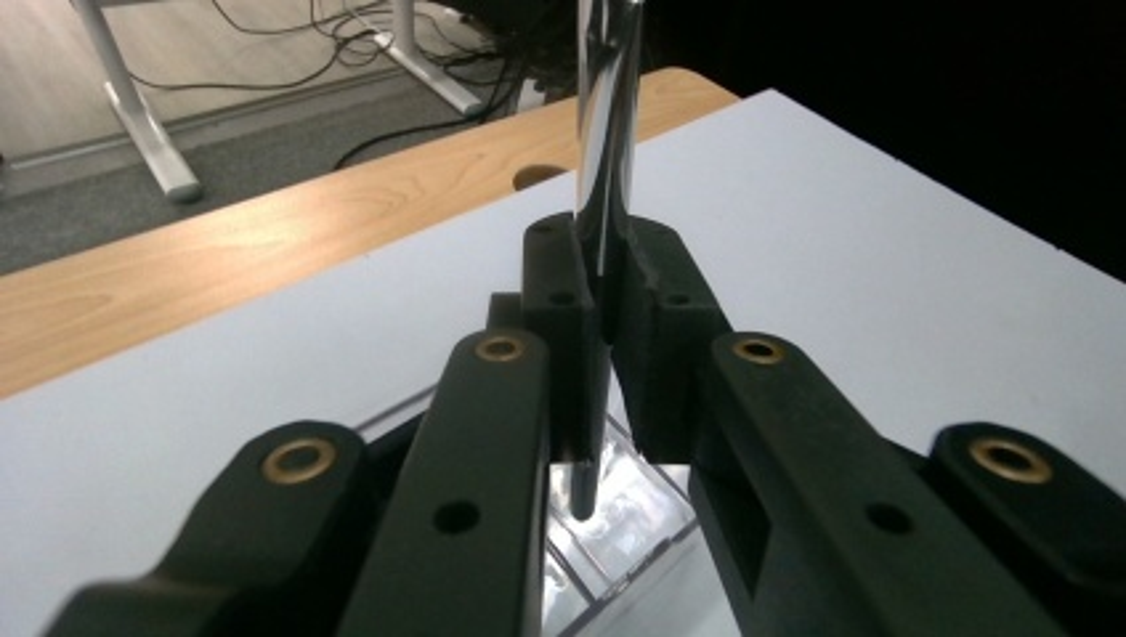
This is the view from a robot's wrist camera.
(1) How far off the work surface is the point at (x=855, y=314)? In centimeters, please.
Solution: ~0.0 cm
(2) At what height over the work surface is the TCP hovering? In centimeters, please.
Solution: ~14.2 cm
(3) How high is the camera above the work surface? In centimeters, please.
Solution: ~21.8 cm
